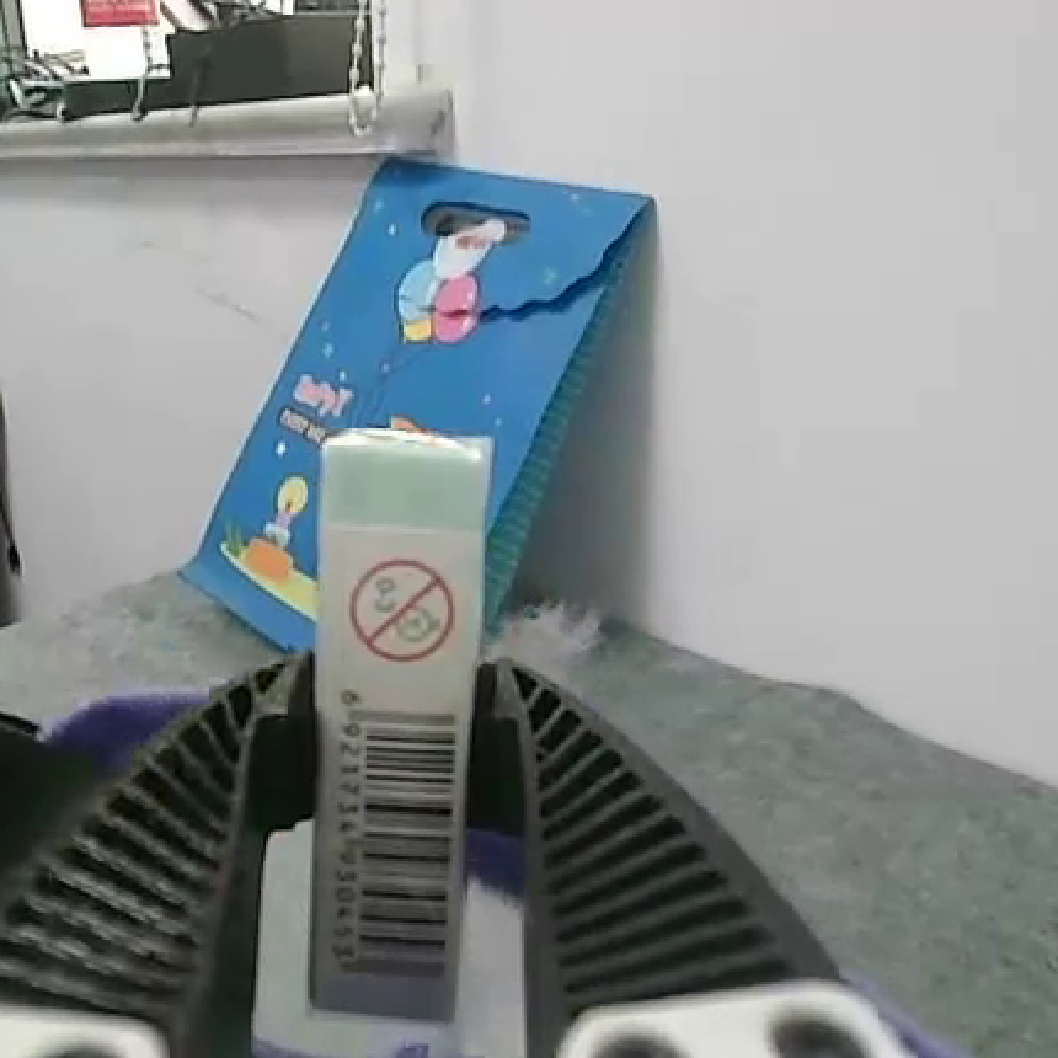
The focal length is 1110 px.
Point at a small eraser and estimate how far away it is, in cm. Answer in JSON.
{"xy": [404, 498], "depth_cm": 11.0}
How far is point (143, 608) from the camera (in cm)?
63.3
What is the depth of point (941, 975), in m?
0.349
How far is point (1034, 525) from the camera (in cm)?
42.3
